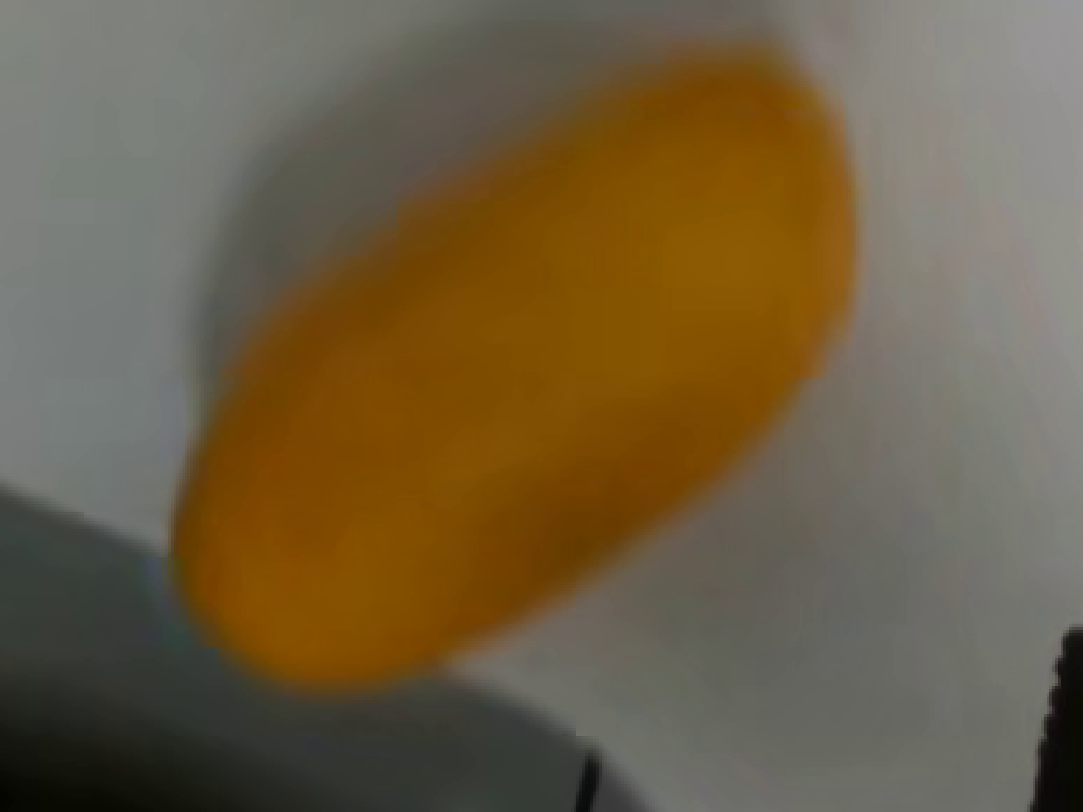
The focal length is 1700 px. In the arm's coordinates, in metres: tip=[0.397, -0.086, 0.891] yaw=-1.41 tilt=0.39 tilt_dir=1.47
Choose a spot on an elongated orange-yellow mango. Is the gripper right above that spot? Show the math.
Elongated orange-yellow mango: at (474, 494)
Where the gripper would land: (750, 284)
Gap right in the picture: about -0.036 m
Gap up in the picture: about -0.032 m
Picture right, in the arm's axes = (cos(yaw), sin(yaw)) = (cos(-1.41), sin(-1.41)) = (0.160, -0.987)
Picture up, in the arm's axes = (-sin(yaw), cos(yaw)) = (0.987, 0.160)
Move = gap right * picture right + gap up * picture up = -0.036 * (0.160, -0.987) + (-0.032) * (0.987, 0.160) = (-0.037, 0.030) m
New position = tip + move = (0.397, -0.086) + (-0.037, 0.030) = (0.360, -0.056) m
Distance to move = sqrt((-0.037)^2 + 0.030^2) = 0.048 m
Lined up (within 0.02 m)? 0.048 >= 0.02, so no
